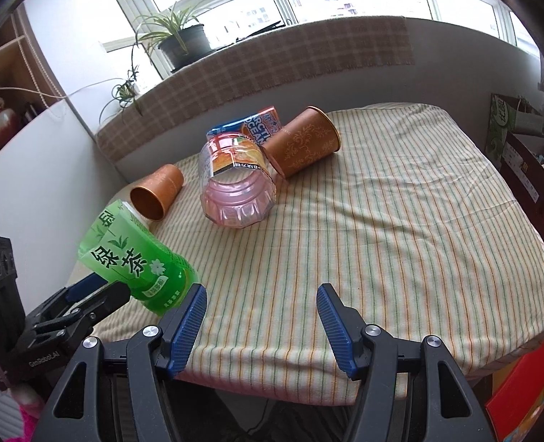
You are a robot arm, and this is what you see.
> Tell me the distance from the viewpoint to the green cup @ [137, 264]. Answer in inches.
Close to 5.5in.
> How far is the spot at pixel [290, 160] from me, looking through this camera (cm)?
25.0cm, roughly.
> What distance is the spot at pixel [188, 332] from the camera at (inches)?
Close to 3.1in.
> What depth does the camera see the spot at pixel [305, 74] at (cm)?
Around 39.8cm.
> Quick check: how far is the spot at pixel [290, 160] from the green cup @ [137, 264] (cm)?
Roughly 19.3cm.
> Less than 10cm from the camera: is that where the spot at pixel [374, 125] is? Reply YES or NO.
NO
